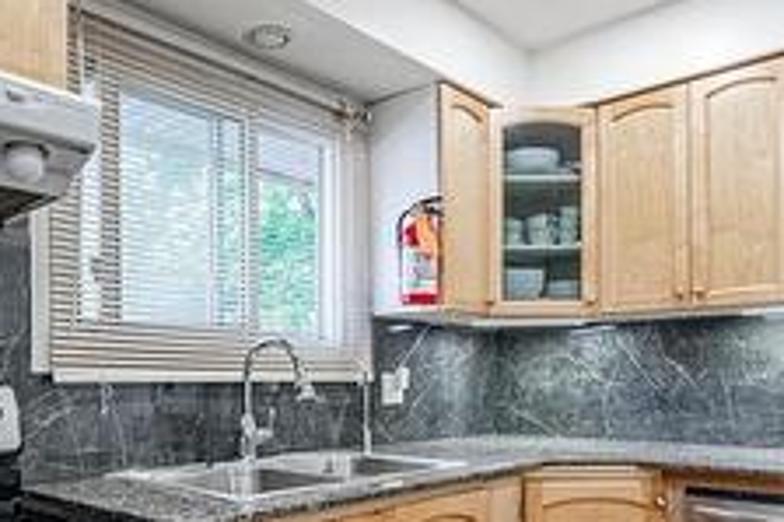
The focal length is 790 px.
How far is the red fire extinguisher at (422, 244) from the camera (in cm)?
253.1
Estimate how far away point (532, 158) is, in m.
2.809
